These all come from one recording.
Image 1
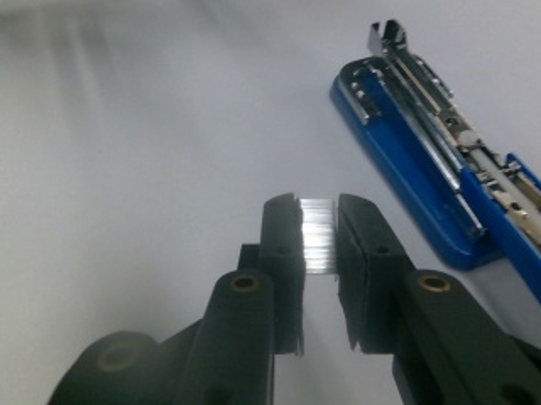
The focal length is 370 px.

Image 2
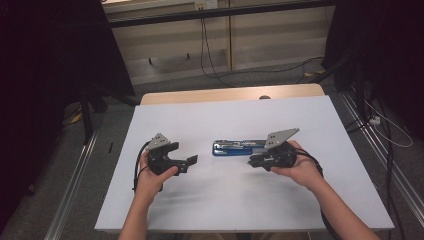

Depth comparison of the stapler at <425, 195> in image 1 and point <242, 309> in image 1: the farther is the stapler at <425, 195> in image 1.
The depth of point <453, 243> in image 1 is 15.1 centimetres.
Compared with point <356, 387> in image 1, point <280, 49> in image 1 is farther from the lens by 11.9 centimetres.
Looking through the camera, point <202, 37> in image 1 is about 26.9 centimetres away.
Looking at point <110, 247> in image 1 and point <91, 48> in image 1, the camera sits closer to point <110, 247> in image 1.
